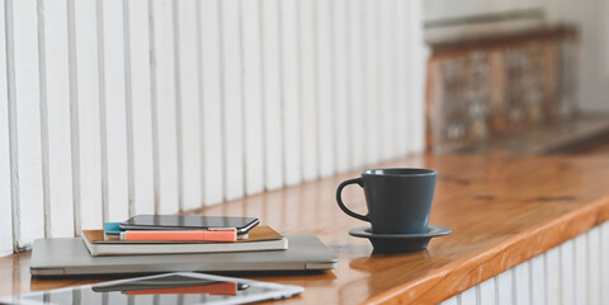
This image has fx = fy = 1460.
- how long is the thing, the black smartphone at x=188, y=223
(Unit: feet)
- Roughly 0.5 ft.
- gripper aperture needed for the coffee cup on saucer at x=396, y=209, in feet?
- Roughly 0.3 ft.
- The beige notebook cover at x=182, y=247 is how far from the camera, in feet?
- Roughly 5.0 ft.
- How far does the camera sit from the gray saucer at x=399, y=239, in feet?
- Roughly 5.3 ft.
